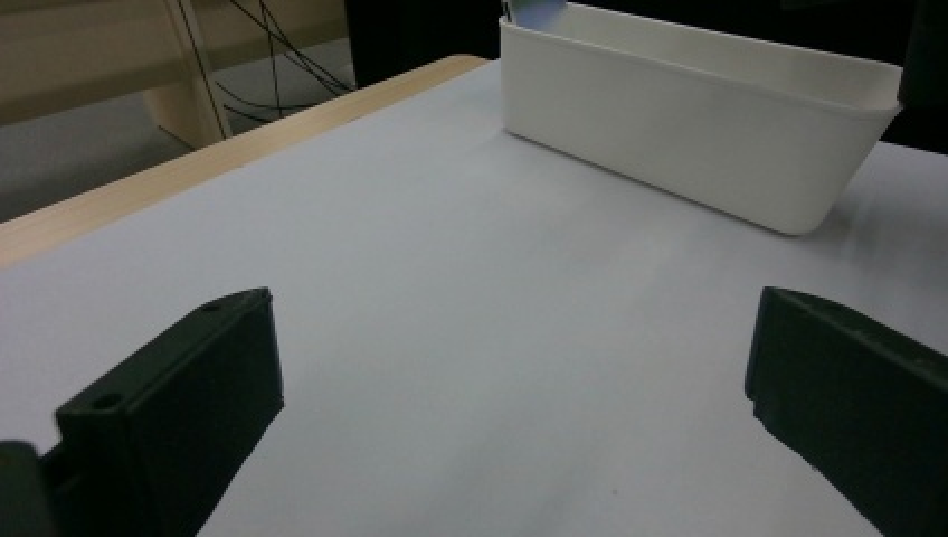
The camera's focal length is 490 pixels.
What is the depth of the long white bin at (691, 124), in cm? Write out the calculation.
Real span ≈ 26.0 cm
Opposite edges: (501, 84), (865, 154)
Span in the image = √((865 - 501)² + (154 - 84)²) = 371 px
Depth = focal length × real span / span in the image = 490 × 26.0 / 371 = 34.3 cm
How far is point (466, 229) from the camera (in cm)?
34.1
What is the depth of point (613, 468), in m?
0.21
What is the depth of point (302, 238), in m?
0.33
